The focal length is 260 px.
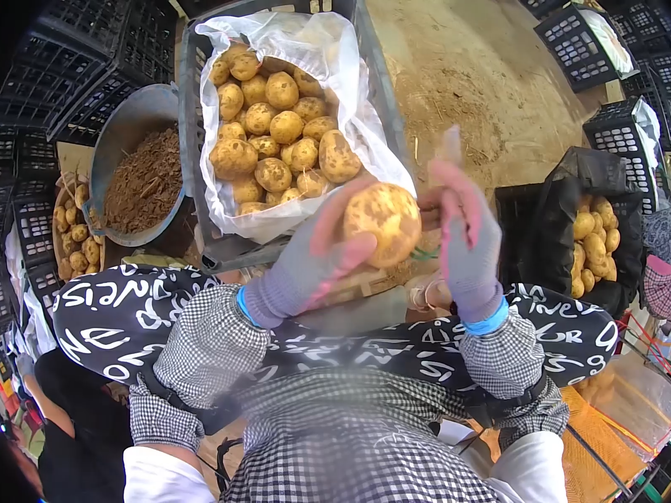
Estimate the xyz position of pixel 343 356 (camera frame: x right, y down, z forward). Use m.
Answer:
(0.010, 0.154, 0.358)

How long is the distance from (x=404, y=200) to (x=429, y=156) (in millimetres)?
477

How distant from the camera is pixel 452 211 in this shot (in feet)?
0.742

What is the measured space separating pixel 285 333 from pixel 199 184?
27.5cm

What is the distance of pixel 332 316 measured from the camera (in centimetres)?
48.2

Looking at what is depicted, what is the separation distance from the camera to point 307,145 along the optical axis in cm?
42.3

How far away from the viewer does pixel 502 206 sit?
2.069 feet

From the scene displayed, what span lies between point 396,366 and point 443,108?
2.155 feet

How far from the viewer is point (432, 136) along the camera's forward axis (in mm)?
605

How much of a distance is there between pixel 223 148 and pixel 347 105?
0.710ft

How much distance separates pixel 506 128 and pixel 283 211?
0.721 m

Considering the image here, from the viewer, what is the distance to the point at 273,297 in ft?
0.747

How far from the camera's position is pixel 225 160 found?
0.395 metres

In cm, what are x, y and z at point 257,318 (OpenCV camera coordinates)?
(-7.5, 6.3, 23.2)

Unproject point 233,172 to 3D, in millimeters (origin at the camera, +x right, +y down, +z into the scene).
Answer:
(-183, -140, 419)

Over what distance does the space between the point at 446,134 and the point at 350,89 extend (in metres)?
0.395

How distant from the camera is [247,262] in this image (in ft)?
1.202

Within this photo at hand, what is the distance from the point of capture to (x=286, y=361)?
0.335 meters
